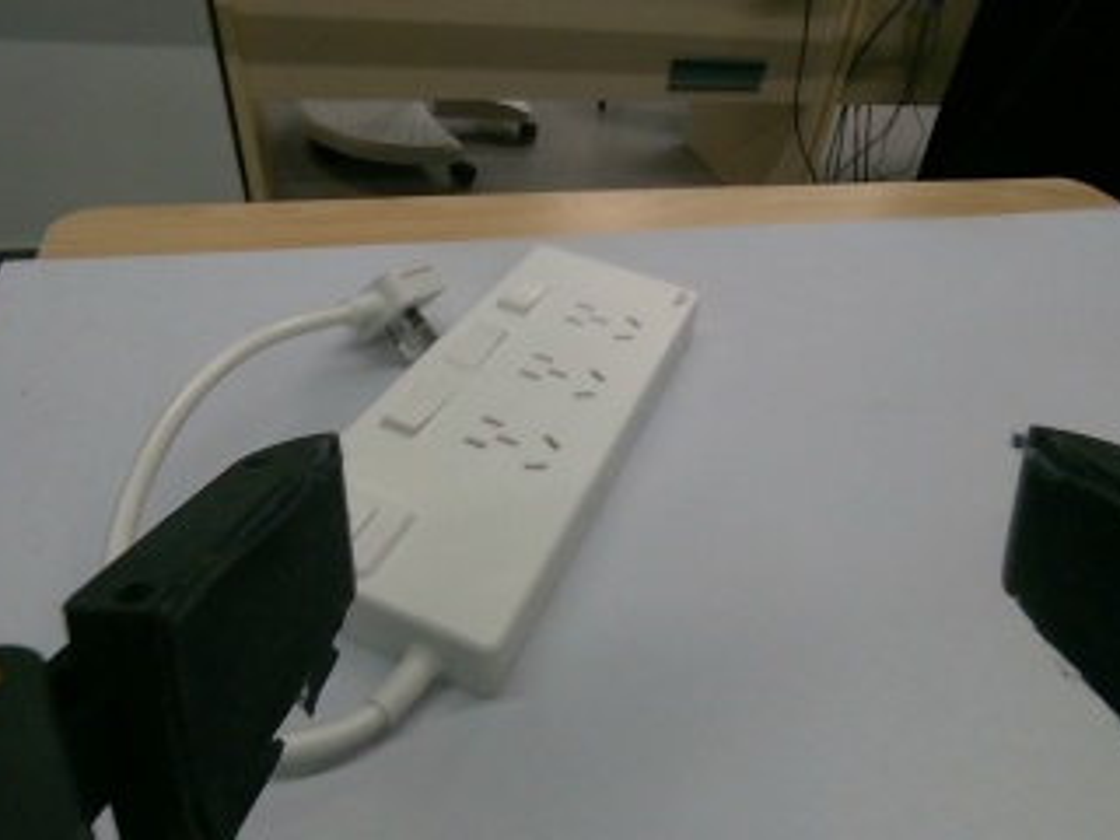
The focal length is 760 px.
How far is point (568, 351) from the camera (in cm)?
31.2
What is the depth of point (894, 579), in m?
0.274
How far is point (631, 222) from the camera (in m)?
0.509
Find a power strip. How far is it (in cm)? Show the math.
Position in the image: (484, 453)
Edge pixels: (387, 393), (596, 505)
Span in the image = sqrt((596 - 387)^2 + (505 - 393)^2) = 237 px
Real span: about 8.8 cm
Distance = focal length * real span / span in the image = 760 * 8.8 / 237 = 28.2 cm
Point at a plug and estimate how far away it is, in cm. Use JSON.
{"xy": [390, 302], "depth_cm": 31.1}
